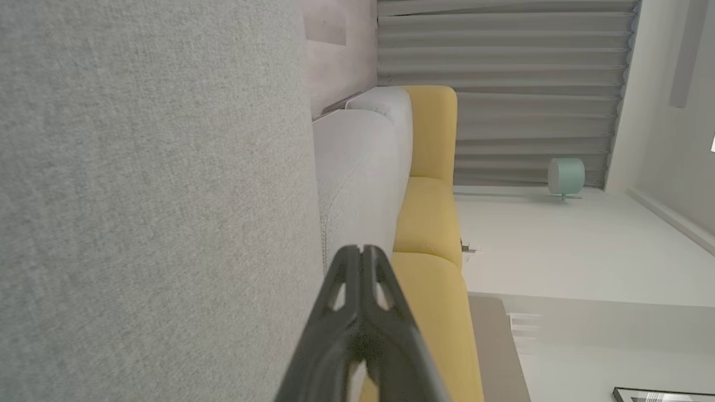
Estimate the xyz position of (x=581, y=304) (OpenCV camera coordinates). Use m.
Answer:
(1.106, 0.509, 1.931)

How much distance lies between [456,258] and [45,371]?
1.798m

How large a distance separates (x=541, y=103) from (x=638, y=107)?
79.1 centimetres

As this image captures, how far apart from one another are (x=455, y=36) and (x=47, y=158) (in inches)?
147.10

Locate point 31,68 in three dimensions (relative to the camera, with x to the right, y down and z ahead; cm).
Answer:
(-9.9, -4.1, 12.2)

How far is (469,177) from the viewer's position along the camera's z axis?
384.9 centimetres

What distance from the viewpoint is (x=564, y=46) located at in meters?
3.369

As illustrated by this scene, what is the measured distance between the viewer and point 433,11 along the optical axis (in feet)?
11.292

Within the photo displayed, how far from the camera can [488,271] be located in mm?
2223

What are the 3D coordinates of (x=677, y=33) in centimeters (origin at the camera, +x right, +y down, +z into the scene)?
(249.8, -131.3, 312.2)

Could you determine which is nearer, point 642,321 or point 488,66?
point 642,321

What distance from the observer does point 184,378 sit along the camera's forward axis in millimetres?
190

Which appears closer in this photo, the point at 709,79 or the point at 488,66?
the point at 709,79

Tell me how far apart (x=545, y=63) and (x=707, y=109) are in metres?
1.206

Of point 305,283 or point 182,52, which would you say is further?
point 305,283

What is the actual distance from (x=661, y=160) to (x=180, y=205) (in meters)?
3.983

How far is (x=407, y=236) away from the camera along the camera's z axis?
1888 mm

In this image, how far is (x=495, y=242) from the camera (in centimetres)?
261.5

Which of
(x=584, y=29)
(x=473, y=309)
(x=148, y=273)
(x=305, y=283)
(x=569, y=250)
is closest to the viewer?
(x=148, y=273)

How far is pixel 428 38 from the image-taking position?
3.511 m

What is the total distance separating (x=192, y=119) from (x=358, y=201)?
63.1 centimetres

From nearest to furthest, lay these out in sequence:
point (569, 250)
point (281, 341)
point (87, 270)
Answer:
point (87, 270)
point (281, 341)
point (569, 250)

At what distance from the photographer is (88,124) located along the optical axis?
0.142 meters
